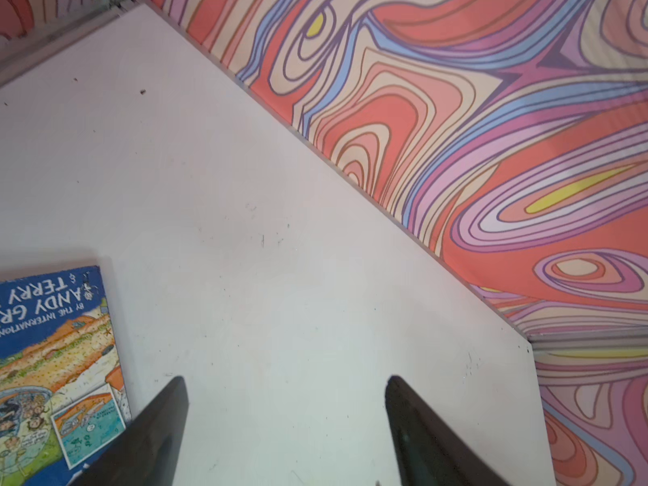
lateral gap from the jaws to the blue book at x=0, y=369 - Left 19.7 cm
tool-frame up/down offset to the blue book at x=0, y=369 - Down 7.2 cm
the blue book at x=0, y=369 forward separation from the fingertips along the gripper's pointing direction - 6.7 cm
